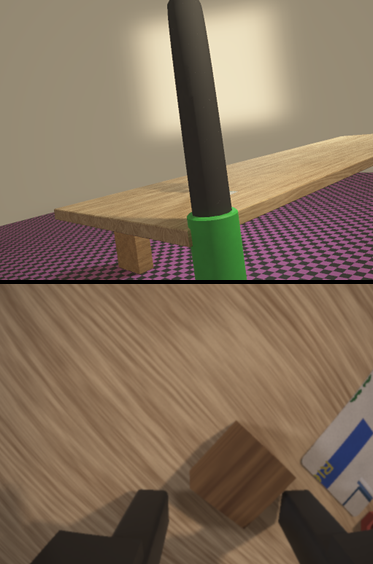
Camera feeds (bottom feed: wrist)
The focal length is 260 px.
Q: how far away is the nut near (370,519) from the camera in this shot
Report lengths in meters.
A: The nut near (370,519) sits 0.109 m from the camera.
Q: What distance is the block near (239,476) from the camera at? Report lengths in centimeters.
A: From the lens, the block near (239,476) is about 9.1 cm away.
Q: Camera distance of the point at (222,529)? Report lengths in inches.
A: Relative to the camera, the point at (222,529) sits at a depth of 4.5 in.
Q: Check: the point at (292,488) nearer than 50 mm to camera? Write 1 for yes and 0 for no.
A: 0
